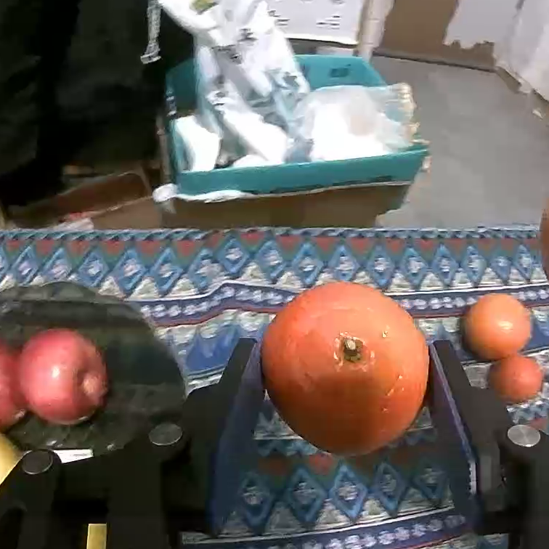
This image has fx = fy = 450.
Ignoring how they appear in the image, which is smaller: the larger orange at (342, 352) or the smaller orange at (495, 322)?
A. the smaller orange B. the larger orange
Answer: B
Should the smaller orange at (495, 322) be moved right or left so that it lands in the horizontal middle of the photo?
A. left B. right
Answer: A
Thinking about the dark plate at (148, 391), would the larger orange at (342, 352) need to go farther away from the camera or closer to the camera to end up in the same spot?
A. farther B. closer
Answer: A
Hey, how would you shift the dark plate at (148, 391) so it ends up where the smaller orange at (495, 322) is? Use the camera's left/right, up/down and forward/back.
A. 29.2 cm to the right, 4.4 cm up and 7.1 cm forward B. 29.2 cm to the right, 4.4 cm down and 7.1 cm forward C. 29.2 cm to the left, 4.4 cm down and 7.1 cm forward D. 29.2 cm to the left, 4.4 cm up and 7.1 cm forward
Answer: A
In this photo, with respect to the dark plate at (148, 391), does the larger orange at (342, 352) appear left or right?
A. left B. right
Answer: B
